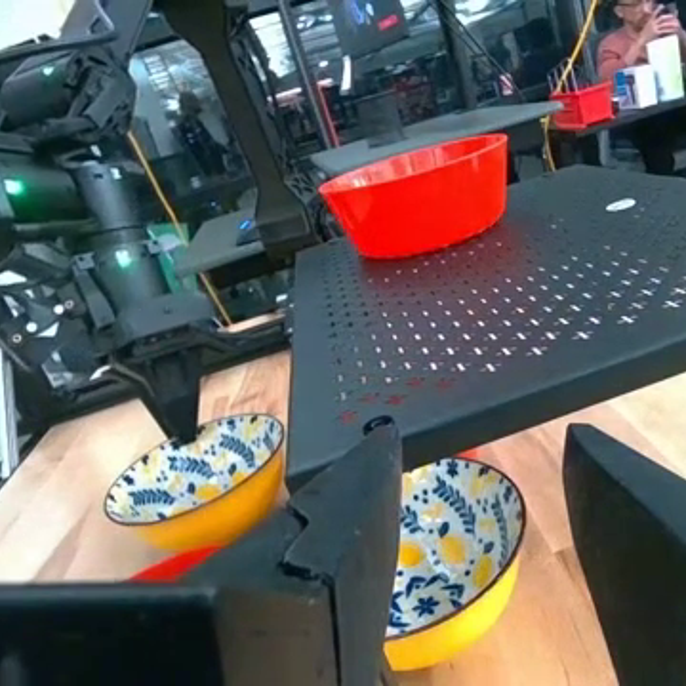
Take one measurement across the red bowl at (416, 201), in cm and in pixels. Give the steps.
Physical span ≈ 10.2 cm
Edges: (339, 222), (505, 179)
Span in the image = √((505 − 339)² + (222 − 179)²) = 171 px
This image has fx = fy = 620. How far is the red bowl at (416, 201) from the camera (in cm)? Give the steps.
Distance from the camera = focal length × physical span ÷ span in the image = 620 × 10.2 ÷ 171 = 37.0 cm
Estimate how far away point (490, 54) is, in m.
2.960
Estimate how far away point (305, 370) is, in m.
0.240
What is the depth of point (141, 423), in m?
0.668
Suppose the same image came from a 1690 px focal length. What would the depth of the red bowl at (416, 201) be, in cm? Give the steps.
Distance from the camera = focal length × physical span ÷ span in the image = 1690 × 10.2 ÷ 171 = 100.8 cm
